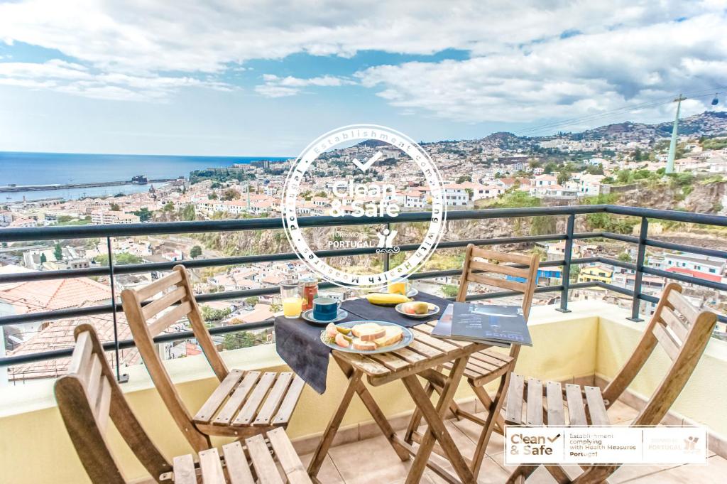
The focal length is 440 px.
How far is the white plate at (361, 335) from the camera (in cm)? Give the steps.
Edge pixels: (320, 337), (413, 337)
Actual span ≈ 31.0 cm
Span in the image = 413 - 320 = 93 px
Distance = focal length × actual span / span in the image = 440 × 31.0 / 93 = 146.7 cm
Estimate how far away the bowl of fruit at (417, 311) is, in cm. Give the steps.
Edge pixels: (395, 309), (440, 309)
Actual span ≈ 18.2 cm
Span in the image = 440 - 395 = 45 px
Distance = focal length × actual span / span in the image = 440 × 18.2 / 45 = 178.0 cm
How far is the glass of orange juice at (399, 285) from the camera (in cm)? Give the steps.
Edge pixels: (387, 288), (410, 288)
Actual span ≈ 10.4 cm
Span in the image = 410 - 387 = 23 px
Distance = focal length × actual span / span in the image = 440 × 10.4 / 23 = 199.0 cm
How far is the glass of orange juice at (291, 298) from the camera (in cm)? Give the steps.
Edge pixels: (289, 279), (294, 318)
Actual span ≈ 16.4 cm
Span in the image = √((294 - 289)² + (318 - 279)²) = 39 px
Distance = focal length × actual span / span in the image = 440 × 16.4 / 39 = 185.0 cm
